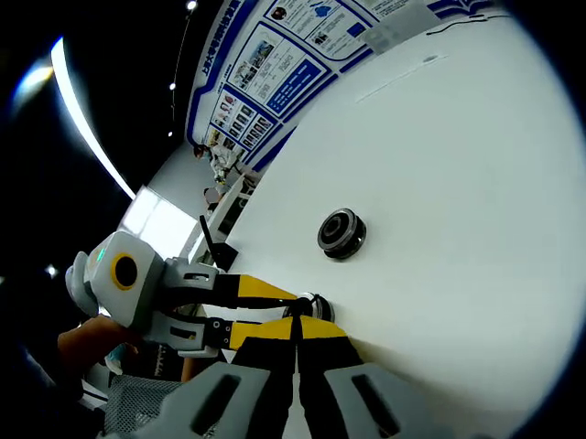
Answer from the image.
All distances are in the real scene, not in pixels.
I want to know how far pixel x=151, y=231 is from pixel x=437, y=208.
Answer: 173.5 inches
How much distance separates the camera from pixel x=437, y=208?
Answer: 4.3 inches
Estimate the camera's range to pixel x=151, y=231.
Answer: 126.7 inches
